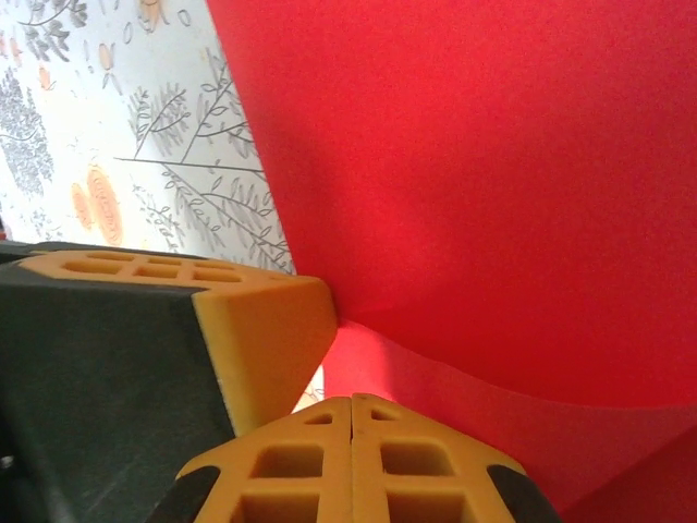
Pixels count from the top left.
1. the depth at pixel <403, 379> (cm)? Number only.
9.2
2. Determine whether pixel <399, 29> is located at a distance greater than 20 cm from the camera.
nope
3. Compute the depth of pixel <181, 221> in camera coordinates. [cm] Number only.
15.8
